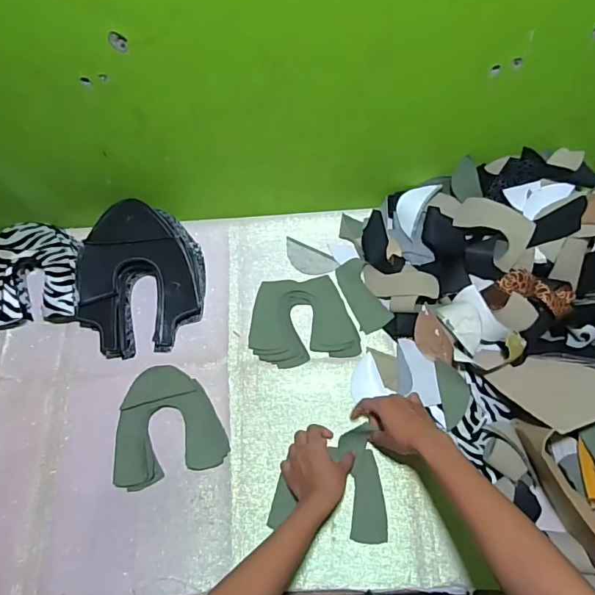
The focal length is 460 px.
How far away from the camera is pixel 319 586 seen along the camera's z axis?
1.900ft

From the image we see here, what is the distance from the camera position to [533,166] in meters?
0.727

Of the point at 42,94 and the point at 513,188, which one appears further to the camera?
the point at 513,188

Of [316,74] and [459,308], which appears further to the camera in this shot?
[459,308]

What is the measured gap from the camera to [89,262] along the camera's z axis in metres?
0.753

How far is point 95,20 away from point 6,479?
2.059 feet

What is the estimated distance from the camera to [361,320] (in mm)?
744

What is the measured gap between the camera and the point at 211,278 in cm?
80.3

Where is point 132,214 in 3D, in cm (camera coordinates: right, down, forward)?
(-26.7, -13.1, 75.5)

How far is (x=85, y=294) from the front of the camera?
2.451 ft

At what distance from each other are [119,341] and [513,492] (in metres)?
0.623

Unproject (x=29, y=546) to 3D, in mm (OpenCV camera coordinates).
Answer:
(-378, 354, 630)

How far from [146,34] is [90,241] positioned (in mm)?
337

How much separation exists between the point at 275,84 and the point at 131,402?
501mm

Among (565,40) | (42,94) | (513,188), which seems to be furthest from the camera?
(513,188)

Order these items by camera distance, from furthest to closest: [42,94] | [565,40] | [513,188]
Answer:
[513,188], [42,94], [565,40]

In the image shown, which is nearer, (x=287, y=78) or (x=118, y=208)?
(x=287, y=78)

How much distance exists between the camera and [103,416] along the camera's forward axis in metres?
0.696

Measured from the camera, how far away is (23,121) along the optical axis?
679 mm

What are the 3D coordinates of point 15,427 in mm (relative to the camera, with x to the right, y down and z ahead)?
(-435, 203, 701)

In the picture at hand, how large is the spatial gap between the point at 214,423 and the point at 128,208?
37.1 centimetres

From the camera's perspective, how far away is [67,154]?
28.66 inches

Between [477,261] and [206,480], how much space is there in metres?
0.512
